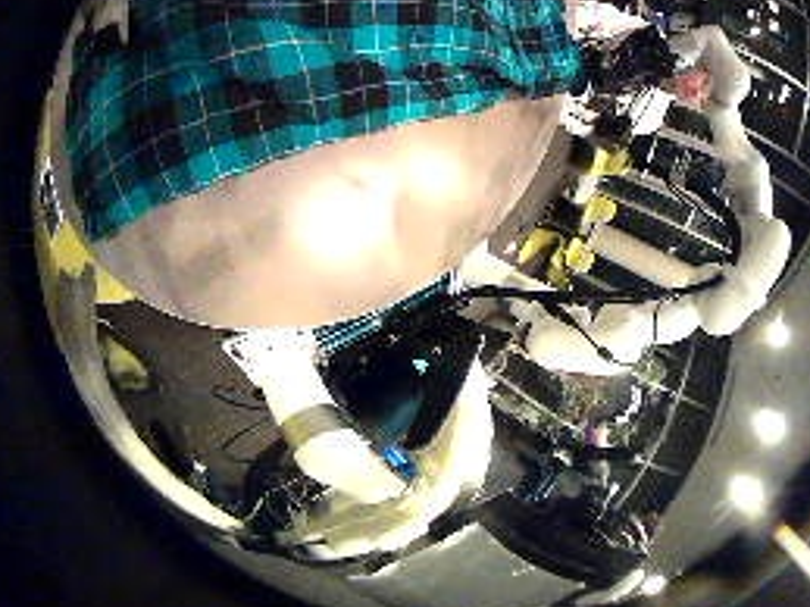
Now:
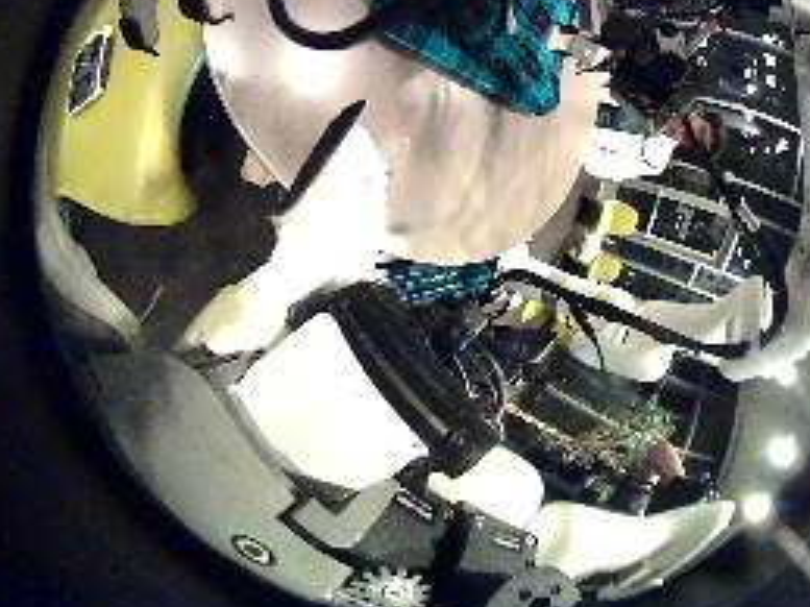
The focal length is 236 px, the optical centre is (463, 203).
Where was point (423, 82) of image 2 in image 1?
[261, 180]
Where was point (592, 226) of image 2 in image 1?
[586, 168]
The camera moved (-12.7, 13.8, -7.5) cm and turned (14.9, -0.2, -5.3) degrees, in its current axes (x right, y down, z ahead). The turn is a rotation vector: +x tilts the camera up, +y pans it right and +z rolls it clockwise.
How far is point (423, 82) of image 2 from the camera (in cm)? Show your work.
In image 1: (261, 180)
Lens distortion: too large to triangulate
Estimated depth ≈ 23.8 cm
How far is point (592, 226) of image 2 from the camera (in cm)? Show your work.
In image 1: (586, 168)
Lens distortion: too large to triangulate
Estimated depth ≈ 290.3 cm
